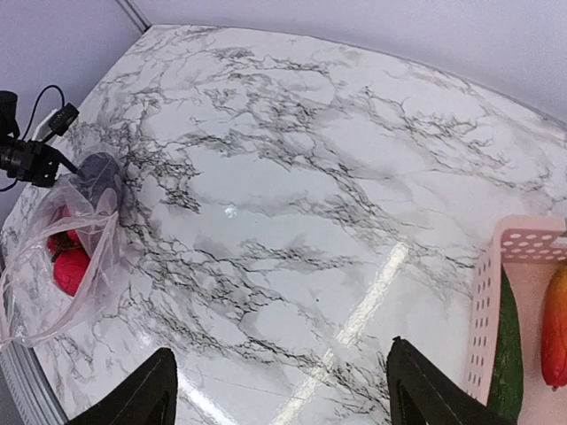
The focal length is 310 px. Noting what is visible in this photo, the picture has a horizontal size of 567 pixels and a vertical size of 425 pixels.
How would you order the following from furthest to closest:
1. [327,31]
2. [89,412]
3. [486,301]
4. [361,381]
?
[327,31] > [361,381] > [486,301] > [89,412]

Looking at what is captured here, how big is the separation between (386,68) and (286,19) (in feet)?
0.668

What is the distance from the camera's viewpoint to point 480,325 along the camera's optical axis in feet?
0.631

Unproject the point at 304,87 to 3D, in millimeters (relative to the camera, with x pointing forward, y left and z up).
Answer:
(393, -38, 168)

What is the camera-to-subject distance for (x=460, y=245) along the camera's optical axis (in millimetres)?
253

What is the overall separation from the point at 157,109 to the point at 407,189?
1.378ft

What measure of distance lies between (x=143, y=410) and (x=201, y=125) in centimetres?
41.0

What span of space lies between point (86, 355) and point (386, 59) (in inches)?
23.15

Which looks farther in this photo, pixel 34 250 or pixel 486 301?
pixel 34 250

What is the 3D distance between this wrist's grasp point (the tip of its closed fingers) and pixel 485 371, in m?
0.157

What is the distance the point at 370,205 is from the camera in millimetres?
300

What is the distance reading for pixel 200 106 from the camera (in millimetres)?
446

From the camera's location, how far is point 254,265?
315 mm

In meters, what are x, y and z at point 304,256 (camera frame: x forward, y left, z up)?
(0.302, -0.028, -0.046)

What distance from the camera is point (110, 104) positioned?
0.565 metres

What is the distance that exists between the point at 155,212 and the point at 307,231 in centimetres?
21.1

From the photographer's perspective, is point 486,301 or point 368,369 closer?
point 486,301

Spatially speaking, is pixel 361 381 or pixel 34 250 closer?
pixel 361 381

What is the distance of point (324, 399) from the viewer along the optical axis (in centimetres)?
24.0

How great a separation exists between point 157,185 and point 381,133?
0.997ft

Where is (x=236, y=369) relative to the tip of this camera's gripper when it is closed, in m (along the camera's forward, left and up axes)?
(0.183, 0.041, -0.108)

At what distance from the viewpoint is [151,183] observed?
1.361 ft

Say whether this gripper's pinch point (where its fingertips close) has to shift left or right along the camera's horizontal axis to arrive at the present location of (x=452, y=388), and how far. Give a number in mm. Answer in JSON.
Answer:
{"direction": "right", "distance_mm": 45}

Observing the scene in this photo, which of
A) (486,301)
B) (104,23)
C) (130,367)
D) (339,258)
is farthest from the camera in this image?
(104,23)

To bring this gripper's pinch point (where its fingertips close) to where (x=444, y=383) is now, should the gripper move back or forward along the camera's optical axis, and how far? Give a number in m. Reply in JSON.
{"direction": "back", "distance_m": 0.030}

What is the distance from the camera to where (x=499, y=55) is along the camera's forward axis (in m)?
0.264

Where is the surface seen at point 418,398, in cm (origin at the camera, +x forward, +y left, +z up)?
(6.9, -4.0, -5.3)
